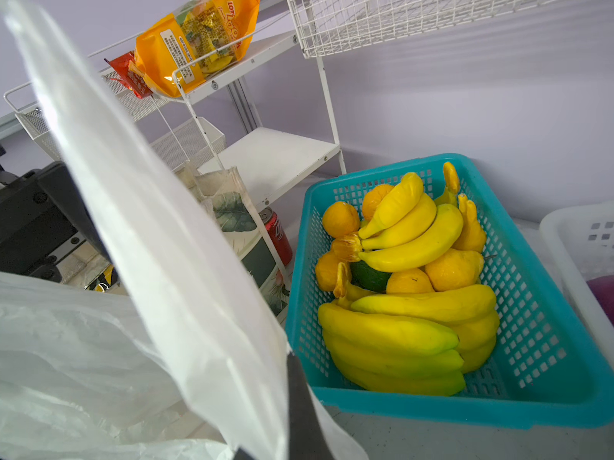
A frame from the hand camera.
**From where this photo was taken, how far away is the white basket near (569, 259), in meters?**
0.279 m

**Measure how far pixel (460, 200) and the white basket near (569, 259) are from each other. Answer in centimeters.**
11.2 cm

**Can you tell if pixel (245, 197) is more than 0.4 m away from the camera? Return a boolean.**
false

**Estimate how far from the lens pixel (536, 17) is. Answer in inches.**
12.5 in

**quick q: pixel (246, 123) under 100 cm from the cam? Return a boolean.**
true

